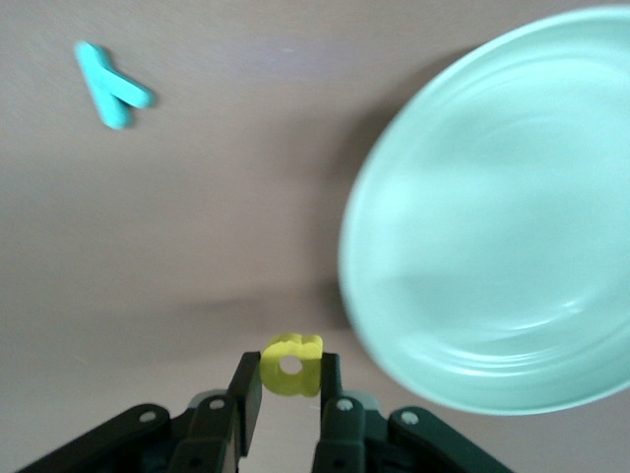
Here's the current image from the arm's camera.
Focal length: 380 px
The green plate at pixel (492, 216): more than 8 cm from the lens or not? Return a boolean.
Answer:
true
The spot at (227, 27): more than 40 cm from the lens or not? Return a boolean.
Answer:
false
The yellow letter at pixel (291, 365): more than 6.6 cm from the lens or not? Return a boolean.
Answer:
true
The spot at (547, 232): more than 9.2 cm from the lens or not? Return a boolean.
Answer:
true
